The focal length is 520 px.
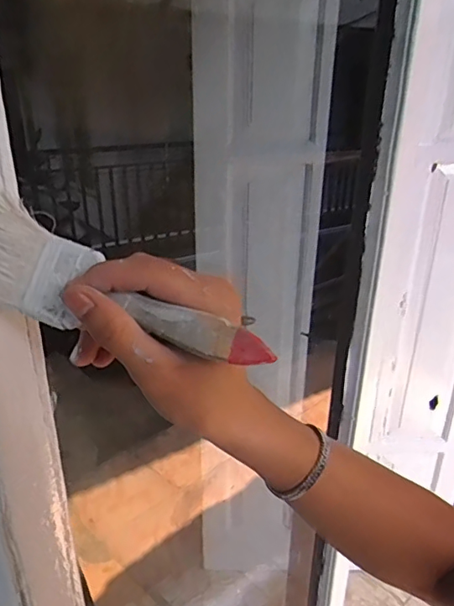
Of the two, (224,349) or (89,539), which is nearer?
(224,349)

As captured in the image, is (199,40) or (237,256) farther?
(237,256)

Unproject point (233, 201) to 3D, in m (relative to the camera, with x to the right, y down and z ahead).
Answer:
(0.016, -0.234, 1.248)

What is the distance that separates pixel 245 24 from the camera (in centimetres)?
110.4

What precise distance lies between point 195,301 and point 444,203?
1.121 metres

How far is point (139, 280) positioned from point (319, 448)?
0.548 feet

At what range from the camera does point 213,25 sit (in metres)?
1.100

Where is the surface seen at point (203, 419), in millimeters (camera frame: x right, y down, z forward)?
(-14, 68, 301)

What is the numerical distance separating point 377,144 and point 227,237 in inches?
26.84

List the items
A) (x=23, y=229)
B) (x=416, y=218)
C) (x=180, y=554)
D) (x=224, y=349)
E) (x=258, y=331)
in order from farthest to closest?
(x=180, y=554)
(x=258, y=331)
(x=416, y=218)
(x=23, y=229)
(x=224, y=349)

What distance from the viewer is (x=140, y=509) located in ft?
6.919

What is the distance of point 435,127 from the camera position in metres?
1.168

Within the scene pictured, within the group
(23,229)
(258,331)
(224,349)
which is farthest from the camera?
(258,331)

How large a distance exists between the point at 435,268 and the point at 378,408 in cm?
44.4

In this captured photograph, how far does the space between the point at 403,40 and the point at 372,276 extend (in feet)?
0.835

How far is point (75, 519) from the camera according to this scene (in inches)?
82.68

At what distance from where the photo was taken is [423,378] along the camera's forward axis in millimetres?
1447

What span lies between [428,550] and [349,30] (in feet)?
1.726

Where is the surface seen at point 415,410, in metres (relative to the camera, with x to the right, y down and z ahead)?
(0.550, 0.312, 1.493)

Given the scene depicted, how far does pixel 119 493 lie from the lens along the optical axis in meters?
2.120

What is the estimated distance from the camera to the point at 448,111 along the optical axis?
1.144 m

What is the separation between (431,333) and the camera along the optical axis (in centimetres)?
138.6

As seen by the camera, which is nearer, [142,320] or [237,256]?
[142,320]
